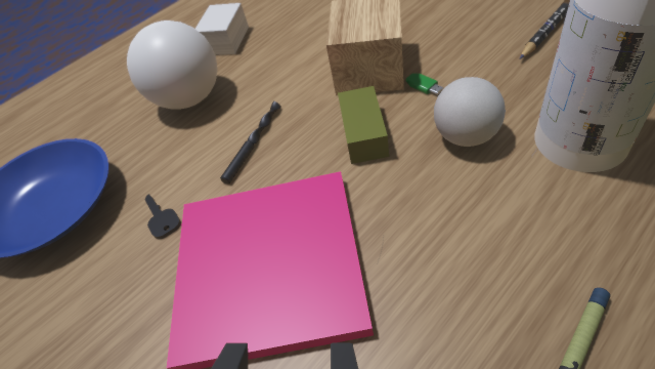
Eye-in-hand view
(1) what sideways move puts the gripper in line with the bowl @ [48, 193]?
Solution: It comes to 0.190 meters to the left.
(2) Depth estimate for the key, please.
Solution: About 0.288 meters from the camera.
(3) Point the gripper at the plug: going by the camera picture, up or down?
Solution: Direction: up.
